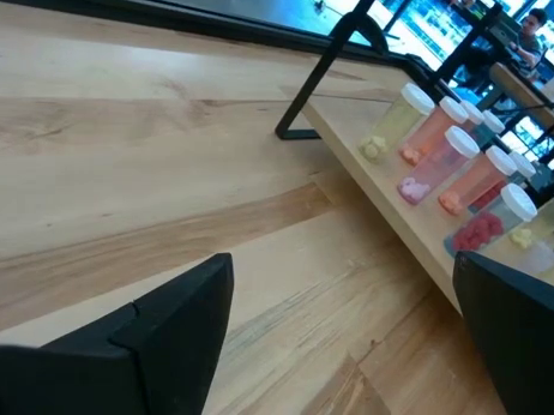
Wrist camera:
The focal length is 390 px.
How big is the gap between the gripper tips and the white cap @ x=518, y=203?
189 mm.

Estimate how much forward motion is left before the fingertips draw even with the pink bottle @ x=455, y=151.
170 mm.

Figure out the three-component gripper-frame offset to the pale yellow bottle @ x=413, y=107.
Right by 64 mm; up by 25 mm; forward by 187 mm.

In this picture, the pink bottle @ x=455, y=151 is left of the gripper or right?
Right.

